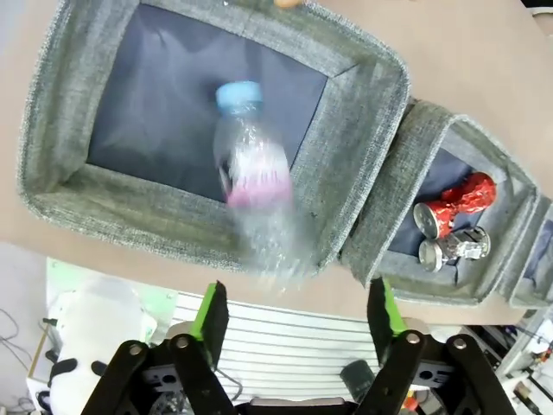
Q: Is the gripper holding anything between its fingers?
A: No, nothing
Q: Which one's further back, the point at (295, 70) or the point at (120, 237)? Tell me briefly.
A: The point at (295, 70) is more distant.
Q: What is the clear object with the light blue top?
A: A plastic bottle
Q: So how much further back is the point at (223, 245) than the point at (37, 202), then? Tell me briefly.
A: Roughly 8.5cm farther from the camera.
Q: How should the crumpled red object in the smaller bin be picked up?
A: Grip it gently around its sides, since the thin metal is already crushed and may have sharp edges.
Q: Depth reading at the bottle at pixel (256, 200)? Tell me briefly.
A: Approximately 26.2cm.
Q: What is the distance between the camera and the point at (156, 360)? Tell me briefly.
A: It's 9.5cm away.
